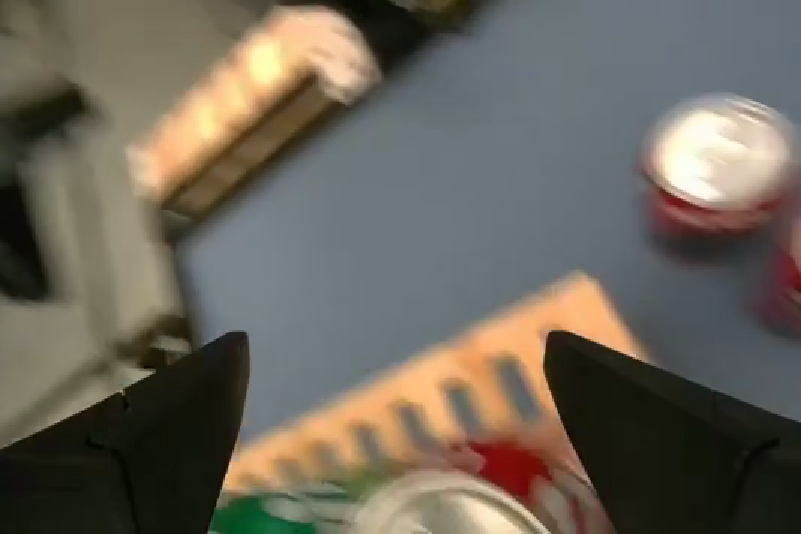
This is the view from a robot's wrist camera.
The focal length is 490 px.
I need to point straight at the red cola can near 723,146. How much left/right, how much up/down in inches?
6.5 inches to the right, then 1.3 inches up
Would you need to slide right to line up with the placed red can near 795,296? (Y/N)
Y
Camera-to-placed red can near 795,296 range in inches?
8.8 inches
Along the approach vector, what's the offset from the TCP to the red cola can near 723,146 in inches?
5.4 inches
